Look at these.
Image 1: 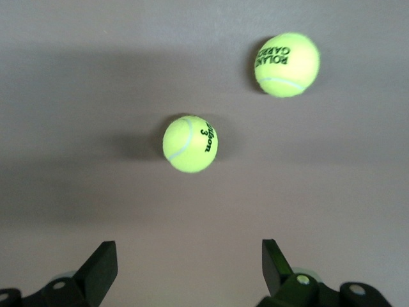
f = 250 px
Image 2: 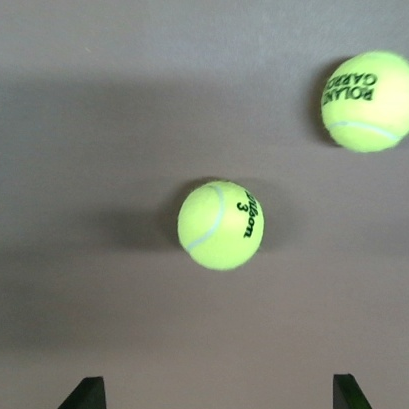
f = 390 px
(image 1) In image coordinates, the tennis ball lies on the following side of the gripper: right.
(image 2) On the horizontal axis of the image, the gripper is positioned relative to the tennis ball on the left.
